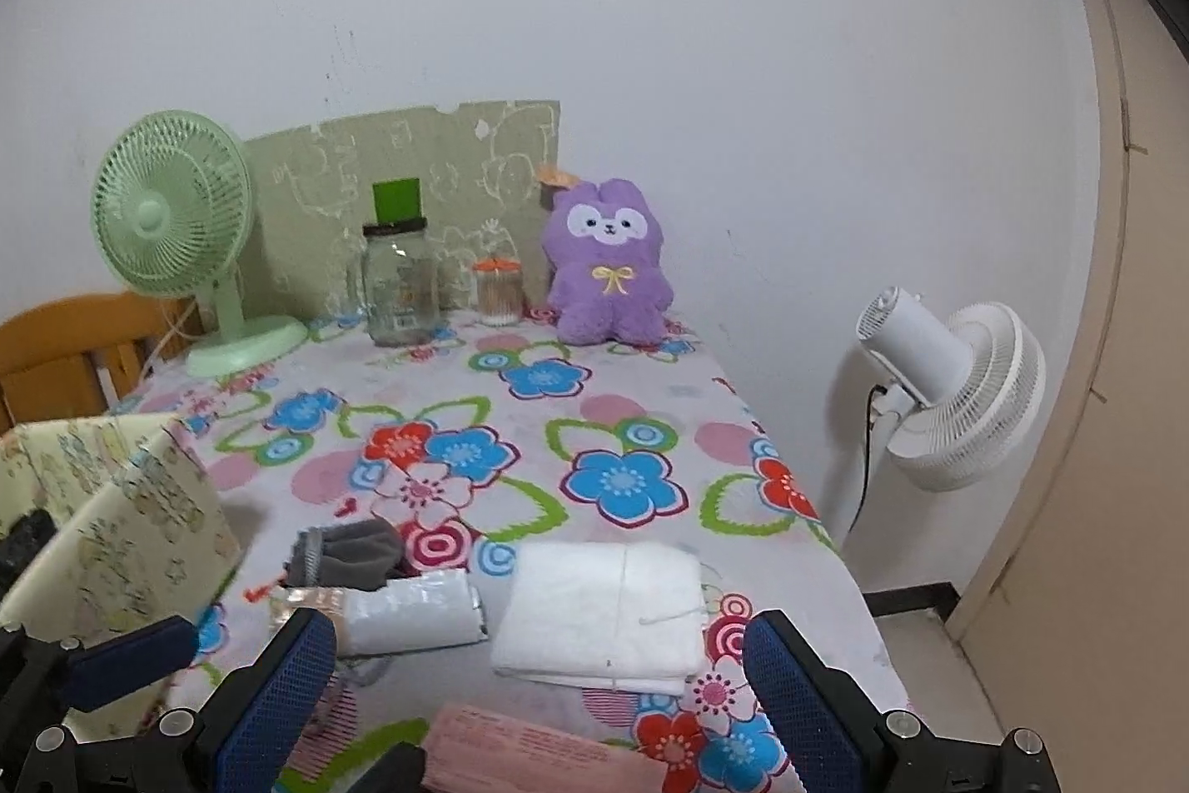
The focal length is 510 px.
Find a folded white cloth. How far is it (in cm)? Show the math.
Location: (602, 617)
Endpoints: (504, 606), (705, 622)
Apparent size = sqrt((705 - 504)^2 + (622 - 606)^2) = 202 px
True size ≈ 8.8 cm
Distance = focal length * true size / apparent size = 510 * 8.8 / 202 = 22.2 cm
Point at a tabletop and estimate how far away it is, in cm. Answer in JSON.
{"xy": [626, 401], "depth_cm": 42.9}
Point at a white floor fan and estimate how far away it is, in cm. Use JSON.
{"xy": [950, 391], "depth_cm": 49.6}
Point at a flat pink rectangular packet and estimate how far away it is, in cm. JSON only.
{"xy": [546, 774], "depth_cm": 16.4}
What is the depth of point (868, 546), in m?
0.927
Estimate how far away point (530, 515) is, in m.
0.304
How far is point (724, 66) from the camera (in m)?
0.473
